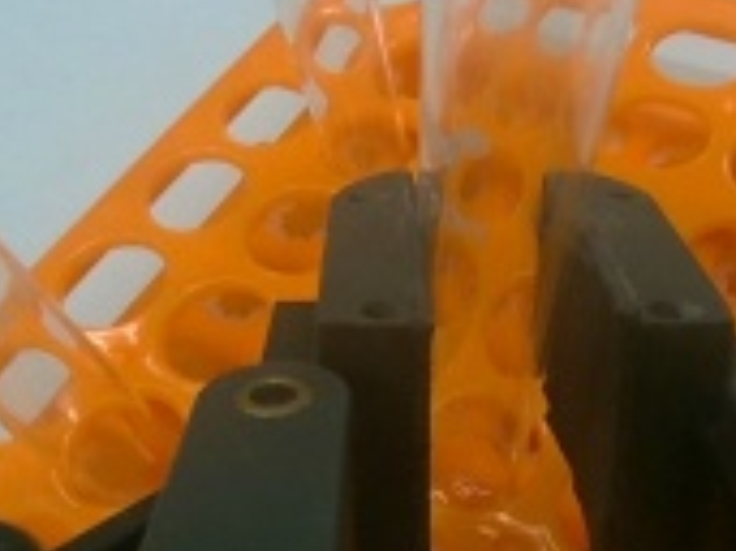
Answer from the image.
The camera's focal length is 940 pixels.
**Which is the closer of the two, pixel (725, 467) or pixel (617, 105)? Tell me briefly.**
Pixel (725, 467) is the nearer one.

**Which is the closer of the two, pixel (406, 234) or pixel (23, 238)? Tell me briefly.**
Pixel (406, 234) is the nearer one.

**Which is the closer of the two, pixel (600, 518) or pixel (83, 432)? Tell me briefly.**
Pixel (600, 518) is the nearer one.

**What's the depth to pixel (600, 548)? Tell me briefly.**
Pixel (600, 548) sits about 3.4 inches away.

